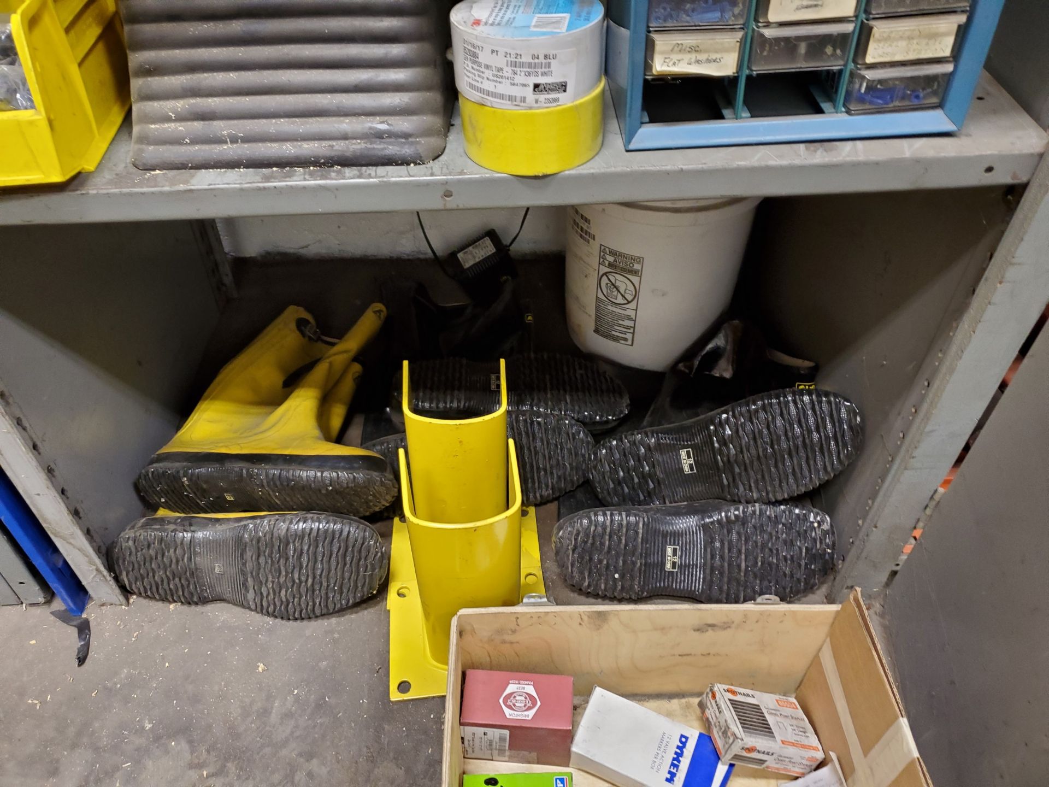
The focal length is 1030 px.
the yellow tape roll near [534, 135] ↔ point [1011, 77] distance (millimetres) ... 483
closer one (the yellow tape roll near [534, 135], the black rubber boot near [696, 551]) ... yellow tape roll
the white plastic bucket near [653, 274] depth value (millimetres) ... 1322
farther one between point [905, 115] and the yellow rubber boot near [254, 561] ... yellow rubber boot near [254, 561]
camera range to point [330, 62] (millimetres) ... 936
